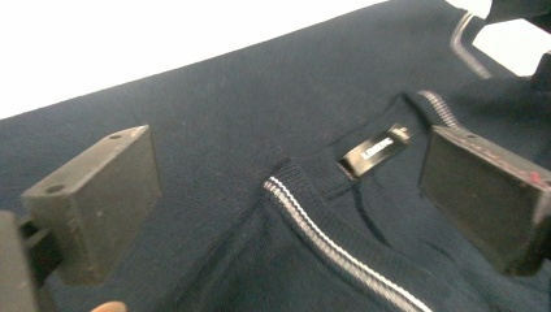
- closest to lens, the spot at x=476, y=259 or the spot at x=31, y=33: the spot at x=476, y=259
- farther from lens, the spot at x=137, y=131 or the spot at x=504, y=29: the spot at x=504, y=29
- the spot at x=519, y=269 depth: 6 cm
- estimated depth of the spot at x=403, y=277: 15 cm
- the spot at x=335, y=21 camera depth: 27 cm
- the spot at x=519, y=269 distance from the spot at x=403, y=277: 10 cm
